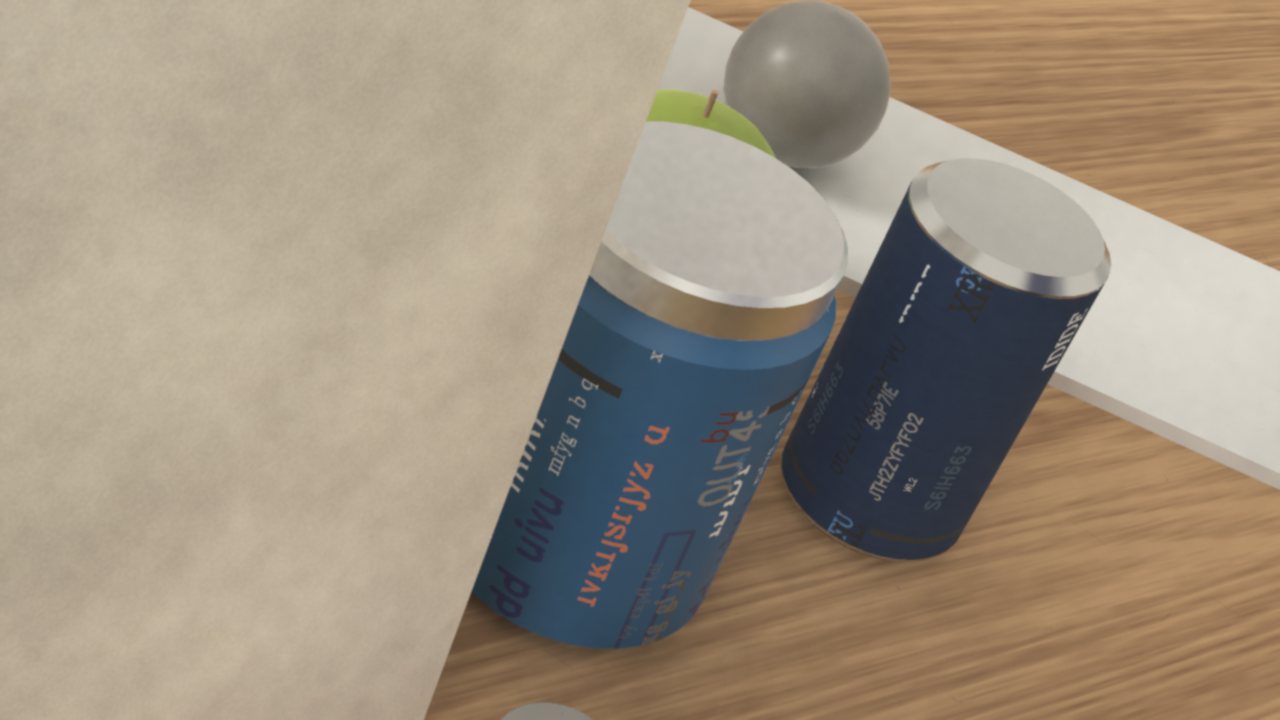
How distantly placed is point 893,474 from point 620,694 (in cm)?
11.8

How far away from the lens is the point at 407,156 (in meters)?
0.37

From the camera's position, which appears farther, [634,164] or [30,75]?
[634,164]

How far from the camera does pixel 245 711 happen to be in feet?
1.51

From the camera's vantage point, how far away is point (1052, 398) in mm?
761

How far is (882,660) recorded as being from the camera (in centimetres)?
62.3

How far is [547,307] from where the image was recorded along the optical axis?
440 mm

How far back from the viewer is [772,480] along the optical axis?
0.67 metres

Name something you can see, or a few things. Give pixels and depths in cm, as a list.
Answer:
- jar (666,392): 52.0 cm
- ball (809,82): 77.1 cm

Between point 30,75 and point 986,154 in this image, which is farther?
point 986,154

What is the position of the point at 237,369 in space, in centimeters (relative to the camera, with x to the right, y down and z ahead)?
(-7.4, 0.2, 37.1)

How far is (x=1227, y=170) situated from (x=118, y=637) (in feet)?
2.26

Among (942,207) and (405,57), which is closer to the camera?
(405,57)

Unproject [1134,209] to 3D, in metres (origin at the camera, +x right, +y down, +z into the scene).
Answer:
(0.217, -0.066, 0.881)

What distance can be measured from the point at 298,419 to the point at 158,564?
0.04 meters

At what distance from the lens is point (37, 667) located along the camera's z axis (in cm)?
38.7

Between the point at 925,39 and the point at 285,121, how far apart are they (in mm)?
665

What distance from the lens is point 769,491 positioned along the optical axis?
0.67 meters
